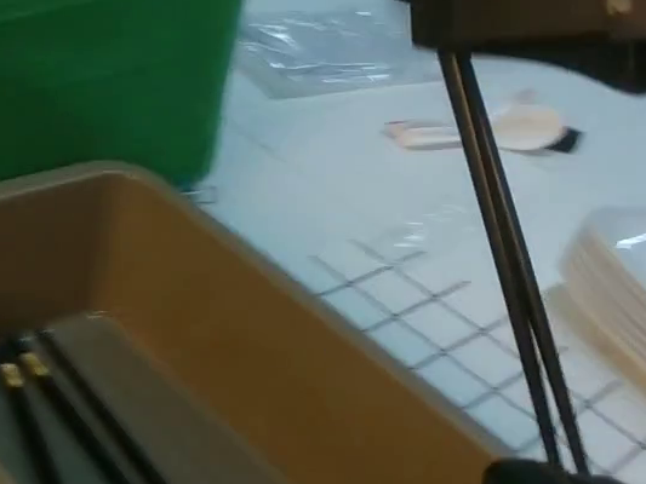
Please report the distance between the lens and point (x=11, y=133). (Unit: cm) ~55.3 centimetres
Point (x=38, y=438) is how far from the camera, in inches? ~21.1 inches
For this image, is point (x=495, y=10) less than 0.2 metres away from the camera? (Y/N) N
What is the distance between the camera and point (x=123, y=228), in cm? ~61.8 centimetres
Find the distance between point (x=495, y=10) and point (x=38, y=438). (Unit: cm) ~32.6 centimetres
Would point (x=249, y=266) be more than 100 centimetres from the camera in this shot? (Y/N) N
